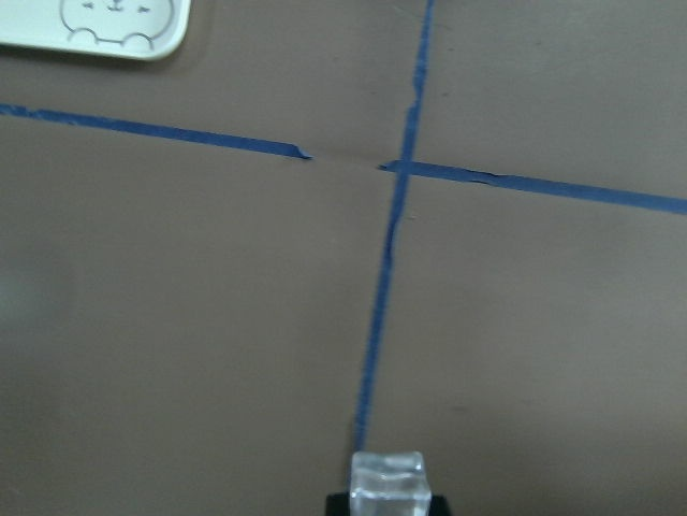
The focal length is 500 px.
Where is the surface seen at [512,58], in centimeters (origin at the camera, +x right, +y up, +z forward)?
(12.2, 14.4, 36.1)

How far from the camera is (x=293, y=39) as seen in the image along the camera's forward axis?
397mm

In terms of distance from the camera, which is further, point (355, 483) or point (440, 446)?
point (440, 446)

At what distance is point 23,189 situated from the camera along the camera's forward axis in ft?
1.481

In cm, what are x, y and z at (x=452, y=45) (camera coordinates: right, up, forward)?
(8.0, 15.7, 37.0)

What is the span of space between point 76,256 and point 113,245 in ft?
0.125

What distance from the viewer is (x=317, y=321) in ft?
1.282

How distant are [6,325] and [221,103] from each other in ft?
0.935

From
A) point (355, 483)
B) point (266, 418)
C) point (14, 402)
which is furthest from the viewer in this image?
point (14, 402)

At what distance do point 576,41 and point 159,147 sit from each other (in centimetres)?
33.5

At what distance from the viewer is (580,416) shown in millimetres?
349

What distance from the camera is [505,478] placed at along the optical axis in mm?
359

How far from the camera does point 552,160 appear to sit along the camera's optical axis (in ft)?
1.163

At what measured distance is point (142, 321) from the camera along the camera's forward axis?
0.424 meters

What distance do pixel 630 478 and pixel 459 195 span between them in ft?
0.754

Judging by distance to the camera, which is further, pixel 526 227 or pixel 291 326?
pixel 291 326

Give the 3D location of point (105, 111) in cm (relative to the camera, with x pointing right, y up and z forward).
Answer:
(-20.9, 12.7, 43.3)

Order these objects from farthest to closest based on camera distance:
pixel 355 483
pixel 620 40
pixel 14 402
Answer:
pixel 14 402, pixel 620 40, pixel 355 483

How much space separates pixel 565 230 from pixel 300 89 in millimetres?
228

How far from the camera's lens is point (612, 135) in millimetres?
346

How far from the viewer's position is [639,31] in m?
0.343

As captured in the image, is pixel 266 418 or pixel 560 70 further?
pixel 266 418

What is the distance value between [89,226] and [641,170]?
1.445 ft
